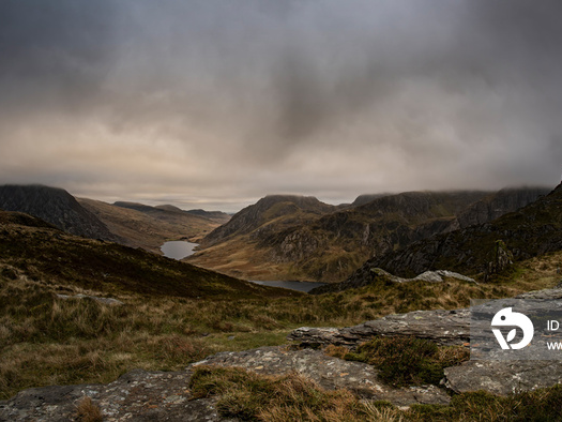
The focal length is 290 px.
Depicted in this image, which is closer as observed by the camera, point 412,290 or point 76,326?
point 76,326

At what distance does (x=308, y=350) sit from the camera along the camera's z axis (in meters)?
10.3

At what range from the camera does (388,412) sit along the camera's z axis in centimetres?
513

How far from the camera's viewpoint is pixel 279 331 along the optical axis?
54.5 feet

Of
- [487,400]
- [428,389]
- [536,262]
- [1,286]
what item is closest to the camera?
[487,400]

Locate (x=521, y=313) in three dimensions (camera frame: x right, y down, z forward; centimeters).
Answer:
(767, 327, 861)

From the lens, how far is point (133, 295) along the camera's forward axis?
3700cm

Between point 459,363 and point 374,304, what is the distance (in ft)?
46.4

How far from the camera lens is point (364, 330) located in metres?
10.2

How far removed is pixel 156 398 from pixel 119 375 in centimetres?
316

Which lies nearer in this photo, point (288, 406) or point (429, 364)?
point (288, 406)

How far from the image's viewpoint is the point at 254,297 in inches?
2441

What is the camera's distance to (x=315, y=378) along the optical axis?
8097mm

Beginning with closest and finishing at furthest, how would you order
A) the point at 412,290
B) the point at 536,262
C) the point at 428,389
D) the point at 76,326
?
the point at 428,389 < the point at 76,326 < the point at 412,290 < the point at 536,262

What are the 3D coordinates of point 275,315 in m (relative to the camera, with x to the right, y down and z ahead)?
(-0.26, 7.65, 21.07)

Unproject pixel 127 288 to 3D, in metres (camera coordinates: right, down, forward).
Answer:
(-21.20, 11.02, 42.25)

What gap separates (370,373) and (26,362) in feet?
38.2

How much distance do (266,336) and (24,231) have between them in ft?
183

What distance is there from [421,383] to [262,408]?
13.2 feet

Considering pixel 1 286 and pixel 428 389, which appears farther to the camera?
pixel 1 286

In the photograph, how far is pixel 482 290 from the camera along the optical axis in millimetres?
19427

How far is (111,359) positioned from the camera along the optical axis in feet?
36.0

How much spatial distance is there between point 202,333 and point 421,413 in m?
13.0
